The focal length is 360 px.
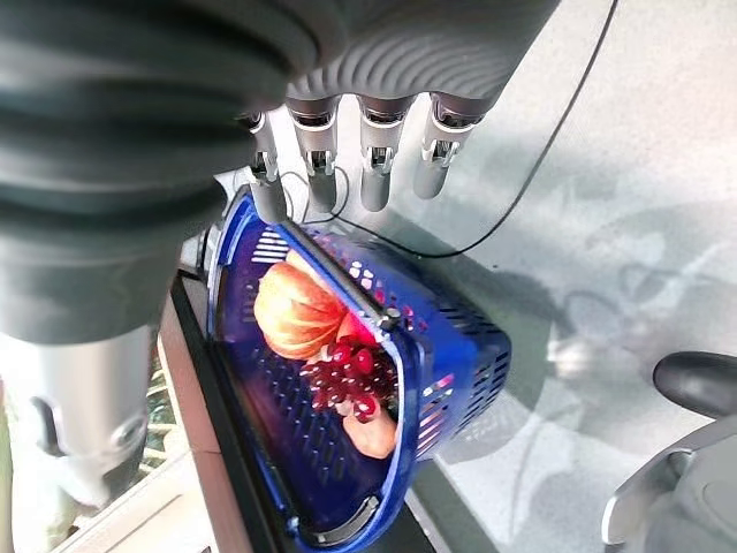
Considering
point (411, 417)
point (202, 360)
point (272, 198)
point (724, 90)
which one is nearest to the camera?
point (272, 198)

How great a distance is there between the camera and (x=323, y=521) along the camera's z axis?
43.3 cm

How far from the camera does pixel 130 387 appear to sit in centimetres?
6.9

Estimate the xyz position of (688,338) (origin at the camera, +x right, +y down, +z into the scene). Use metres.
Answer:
(0.413, 0.045, 0.453)

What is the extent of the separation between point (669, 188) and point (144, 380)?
0.604 metres

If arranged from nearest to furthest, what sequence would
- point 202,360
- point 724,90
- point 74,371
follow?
point 74,371, point 724,90, point 202,360

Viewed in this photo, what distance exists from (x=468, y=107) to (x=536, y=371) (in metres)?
0.559

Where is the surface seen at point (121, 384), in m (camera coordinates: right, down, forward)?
(-0.042, 0.015, 0.067)

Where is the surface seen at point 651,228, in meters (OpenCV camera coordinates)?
(0.384, -0.094, 0.473)

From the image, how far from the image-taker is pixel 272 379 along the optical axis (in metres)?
0.614

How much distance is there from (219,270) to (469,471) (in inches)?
22.43

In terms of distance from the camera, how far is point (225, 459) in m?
0.480

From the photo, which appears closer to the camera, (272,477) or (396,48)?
(396,48)

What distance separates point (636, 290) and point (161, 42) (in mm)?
597

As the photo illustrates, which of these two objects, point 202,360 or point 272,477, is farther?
point 202,360

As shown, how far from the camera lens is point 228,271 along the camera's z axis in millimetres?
624

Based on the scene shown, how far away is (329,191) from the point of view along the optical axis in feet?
0.540

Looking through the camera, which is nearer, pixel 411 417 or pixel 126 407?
pixel 126 407

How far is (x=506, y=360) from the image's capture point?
520 millimetres

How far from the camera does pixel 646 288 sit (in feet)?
1.572

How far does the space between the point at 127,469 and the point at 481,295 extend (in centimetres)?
61.9

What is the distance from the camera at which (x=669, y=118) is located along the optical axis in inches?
17.85

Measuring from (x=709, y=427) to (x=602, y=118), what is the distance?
1.484 ft
